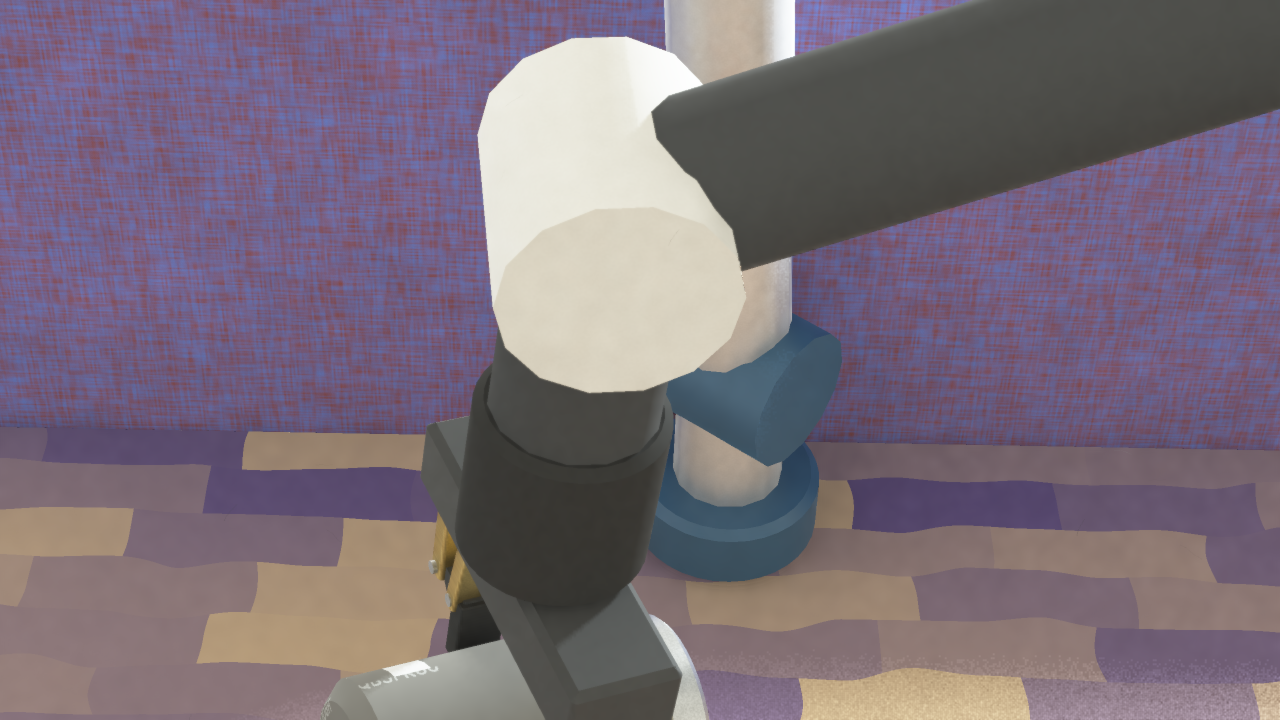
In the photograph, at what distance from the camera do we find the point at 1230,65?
65.3 cm

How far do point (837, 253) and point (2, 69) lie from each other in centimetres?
37.7

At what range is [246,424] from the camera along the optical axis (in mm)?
1272

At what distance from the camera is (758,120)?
26.35 inches

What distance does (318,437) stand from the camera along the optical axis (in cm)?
127.1

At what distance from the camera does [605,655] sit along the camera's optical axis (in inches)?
29.63

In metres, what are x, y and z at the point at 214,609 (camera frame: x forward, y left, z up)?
(1.191, 0.193, -0.113)

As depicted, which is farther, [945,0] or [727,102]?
[945,0]

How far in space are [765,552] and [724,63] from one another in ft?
0.921

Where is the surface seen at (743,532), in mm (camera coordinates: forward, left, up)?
(1188, -47, -78)

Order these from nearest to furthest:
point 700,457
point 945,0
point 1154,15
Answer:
point 1154,15 < point 945,0 < point 700,457

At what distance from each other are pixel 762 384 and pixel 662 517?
0.331 ft

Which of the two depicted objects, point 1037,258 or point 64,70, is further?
point 1037,258

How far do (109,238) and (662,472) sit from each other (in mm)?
511

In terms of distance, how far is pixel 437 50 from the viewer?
111.7 centimetres

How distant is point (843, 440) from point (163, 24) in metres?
0.390

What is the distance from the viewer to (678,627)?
1.191 meters

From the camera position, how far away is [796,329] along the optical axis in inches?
44.91

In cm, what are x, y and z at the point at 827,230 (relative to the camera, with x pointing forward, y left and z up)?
(67.9, -4.8, 3.3)

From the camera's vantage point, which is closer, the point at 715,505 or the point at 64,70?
the point at 64,70

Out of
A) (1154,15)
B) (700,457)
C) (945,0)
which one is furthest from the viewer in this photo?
(700,457)

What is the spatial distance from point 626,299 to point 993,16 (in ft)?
0.385

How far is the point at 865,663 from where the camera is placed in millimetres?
1178
